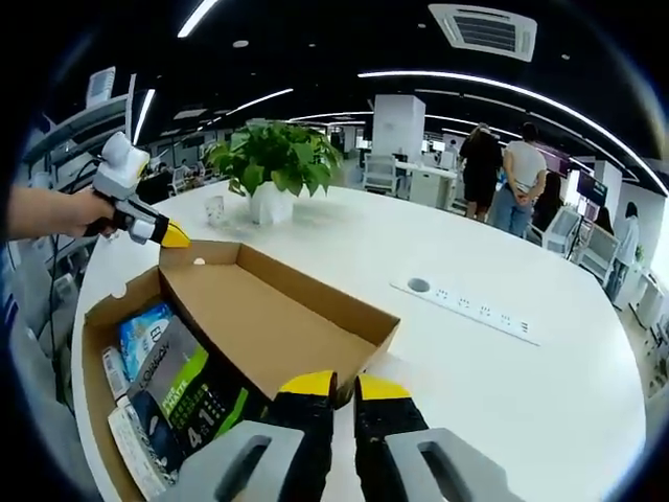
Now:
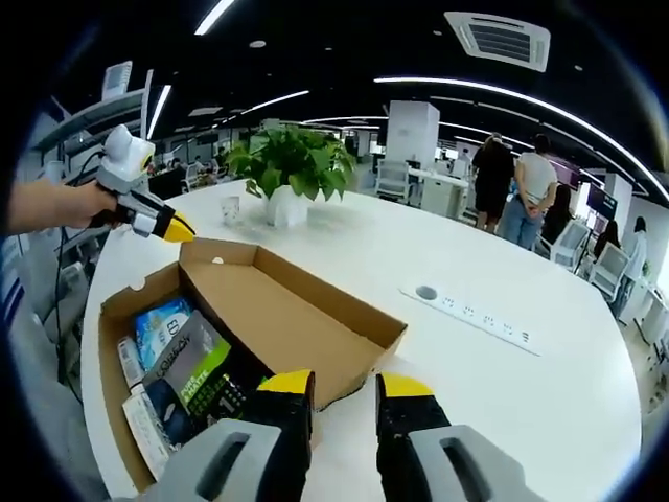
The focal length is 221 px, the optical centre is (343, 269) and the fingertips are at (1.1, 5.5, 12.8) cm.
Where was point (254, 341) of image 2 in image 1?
[233, 346]
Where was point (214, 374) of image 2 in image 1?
[193, 384]
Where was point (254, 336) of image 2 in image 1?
[235, 340]
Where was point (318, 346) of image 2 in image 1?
[305, 346]
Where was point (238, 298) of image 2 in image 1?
[219, 300]
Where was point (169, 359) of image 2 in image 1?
[151, 368]
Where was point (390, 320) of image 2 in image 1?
[382, 315]
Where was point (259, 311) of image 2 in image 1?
[240, 313]
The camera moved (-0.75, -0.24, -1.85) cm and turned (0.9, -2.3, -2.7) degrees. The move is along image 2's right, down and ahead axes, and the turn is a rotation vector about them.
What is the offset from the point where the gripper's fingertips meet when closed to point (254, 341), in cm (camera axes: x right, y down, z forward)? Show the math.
Match in image 1: (233, 346)
Lens distortion: too large to triangulate
Depth by eye ≈ 17.3 cm
Right of the camera ≈ -7.7 cm
Down from the camera ≈ 6.2 cm
From the fingertips = (right, down, depth) − fingertips = (-7.7, 6.2, 17.3) − (1.1, 5.5, 12.8) = (-8.8, 0.7, 4.5) cm
Between the fingers? no
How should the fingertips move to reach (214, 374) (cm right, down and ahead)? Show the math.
Match in image 1: (193, 384)
Lens distortion: too large to triangulate
Depth by eye ≈ 14.7 cm
Right of the camera ≈ -10.8 cm
Down from the camera ≈ 8.8 cm
From the fingertips = (right, down, depth) − fingertips = (-10.8, 8.8, 14.7) − (1.1, 5.5, 12.8) = (-11.9, 3.3, 1.9) cm
Between the fingers? no
